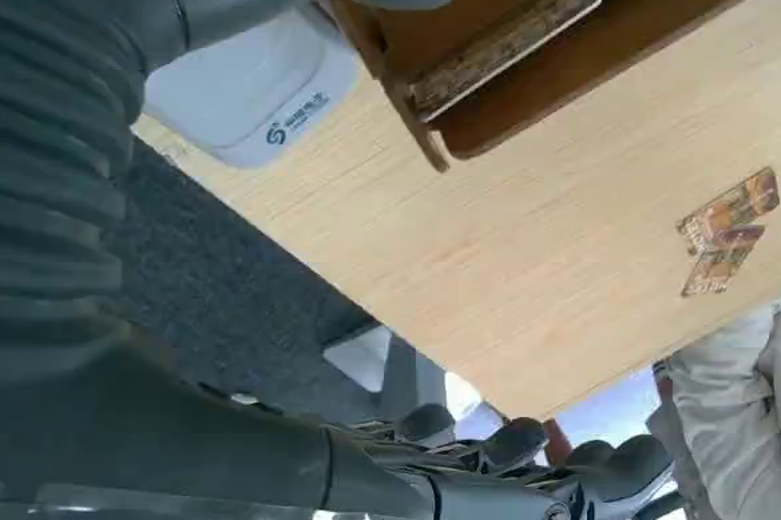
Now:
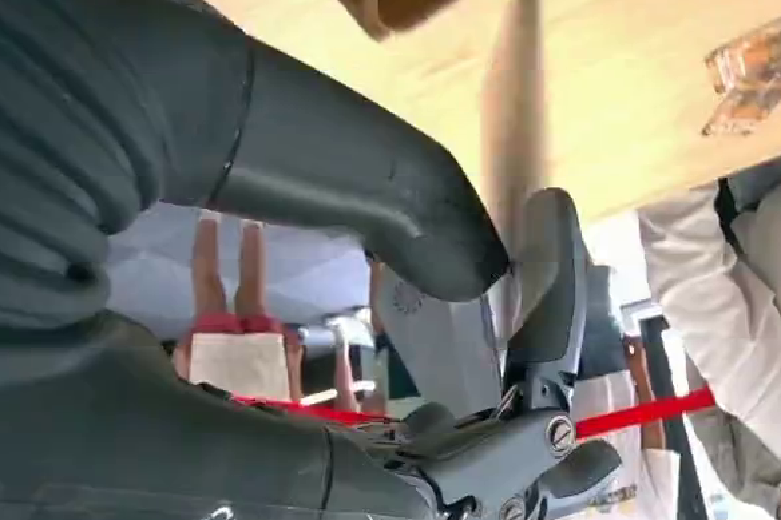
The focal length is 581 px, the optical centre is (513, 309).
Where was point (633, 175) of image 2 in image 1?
[623, 343]
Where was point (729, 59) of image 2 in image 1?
[697, 225]
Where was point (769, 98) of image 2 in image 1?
[736, 256]
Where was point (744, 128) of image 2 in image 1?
[718, 287]
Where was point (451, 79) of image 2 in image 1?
[455, 265]
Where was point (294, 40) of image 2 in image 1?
[314, 241]
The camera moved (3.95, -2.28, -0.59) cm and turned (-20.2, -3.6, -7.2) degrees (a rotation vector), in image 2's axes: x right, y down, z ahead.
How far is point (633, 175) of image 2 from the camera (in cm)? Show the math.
Match in image 1: (623, 343)
Lens distortion: small
Corrected for the turn = (623, 343) rotated by (20.2, 3.6, 7.2) degrees = (675, 150)
Shift in x = 675 − 633 = 42 px
Pixels from centre = 675 − 513 = 162 px
Depth = (focal length × move right − pixels from centre × move ahead) / shift = (581 × 3.95 − 162 × (-0.59)) / 42 = (2294.95 − (-95.58)) / 42 = 2390.53 / 42 = 56.9 cm
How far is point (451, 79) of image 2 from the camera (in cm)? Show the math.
Match in image 1: (455, 265)
Lens distortion: small
Corrected for the turn = (455, 265) rotated by (20.2, 3.6, 7.2) degrees = (508, 39)
Shift in x = 508 − 451 = 57 px
Pixels from centre = 508 − 513 = -5 px
Depth = (focal length × move right − pixels from centre × move ahead) / shift = (581 × 3.95 − (-5) × (-0.59)) / 57 = (2294.95 − 2.95) / 57 = 2292 / 57 = 40.2 cm
